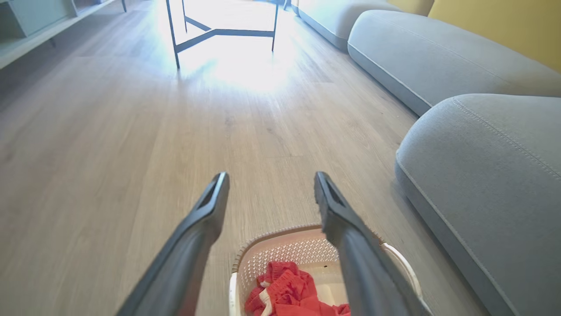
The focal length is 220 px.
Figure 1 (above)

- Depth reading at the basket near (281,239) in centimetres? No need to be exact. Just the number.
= 41
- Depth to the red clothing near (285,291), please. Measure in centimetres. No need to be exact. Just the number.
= 38
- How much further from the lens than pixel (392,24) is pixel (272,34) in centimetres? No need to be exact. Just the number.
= 32
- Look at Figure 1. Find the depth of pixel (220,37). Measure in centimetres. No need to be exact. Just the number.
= 165
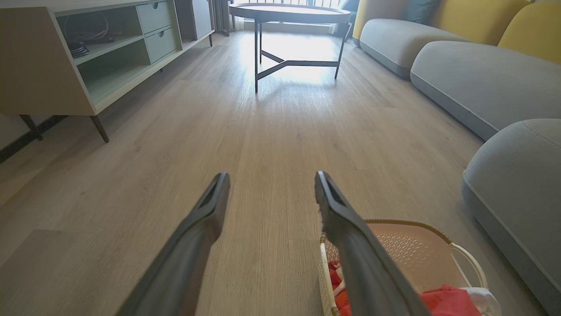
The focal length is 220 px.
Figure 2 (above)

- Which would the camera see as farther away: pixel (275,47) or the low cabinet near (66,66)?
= pixel (275,47)
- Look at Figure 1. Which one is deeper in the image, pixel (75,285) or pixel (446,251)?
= pixel (446,251)
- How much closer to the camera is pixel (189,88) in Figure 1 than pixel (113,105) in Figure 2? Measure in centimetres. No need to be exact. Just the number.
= 18
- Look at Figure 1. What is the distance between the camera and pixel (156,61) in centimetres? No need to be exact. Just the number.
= 124
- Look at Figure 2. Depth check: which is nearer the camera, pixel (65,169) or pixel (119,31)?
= pixel (65,169)
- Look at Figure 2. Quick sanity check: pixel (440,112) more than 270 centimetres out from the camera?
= No.
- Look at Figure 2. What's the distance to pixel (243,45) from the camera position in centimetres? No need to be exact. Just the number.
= 250
